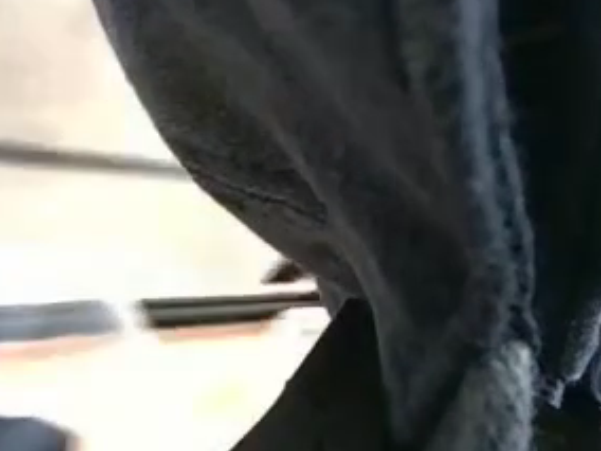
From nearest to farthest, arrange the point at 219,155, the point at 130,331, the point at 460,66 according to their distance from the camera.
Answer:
1. the point at 460,66
2. the point at 219,155
3. the point at 130,331

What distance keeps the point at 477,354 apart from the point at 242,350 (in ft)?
1.978

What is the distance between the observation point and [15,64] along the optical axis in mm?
2402

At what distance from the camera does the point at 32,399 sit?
50.7cm

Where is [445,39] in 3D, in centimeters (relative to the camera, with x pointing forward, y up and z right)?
(6.9, 1.9, 1.5)

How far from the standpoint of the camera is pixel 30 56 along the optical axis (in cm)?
248.8

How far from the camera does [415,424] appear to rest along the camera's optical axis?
2.67 inches

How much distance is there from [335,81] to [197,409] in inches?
21.06

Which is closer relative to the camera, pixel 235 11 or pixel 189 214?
pixel 235 11

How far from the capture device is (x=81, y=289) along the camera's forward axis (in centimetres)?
60.5

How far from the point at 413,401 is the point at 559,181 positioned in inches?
1.17

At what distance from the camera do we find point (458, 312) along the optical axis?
0.233ft

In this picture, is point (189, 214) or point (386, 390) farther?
point (189, 214)

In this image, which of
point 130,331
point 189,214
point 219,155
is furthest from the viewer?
point 189,214

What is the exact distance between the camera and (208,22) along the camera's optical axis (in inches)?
3.47

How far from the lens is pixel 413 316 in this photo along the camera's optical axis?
2.93 inches

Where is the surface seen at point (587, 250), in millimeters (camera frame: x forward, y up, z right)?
(76, -3, 33)

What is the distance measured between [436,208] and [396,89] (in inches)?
0.53

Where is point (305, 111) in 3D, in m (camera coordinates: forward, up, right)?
(0.084, 0.014, 0.001)

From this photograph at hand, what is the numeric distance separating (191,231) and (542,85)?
223.6cm

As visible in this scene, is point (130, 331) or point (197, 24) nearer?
point (197, 24)

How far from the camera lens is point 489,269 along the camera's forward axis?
7.0 centimetres

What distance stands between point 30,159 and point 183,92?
219.4 cm
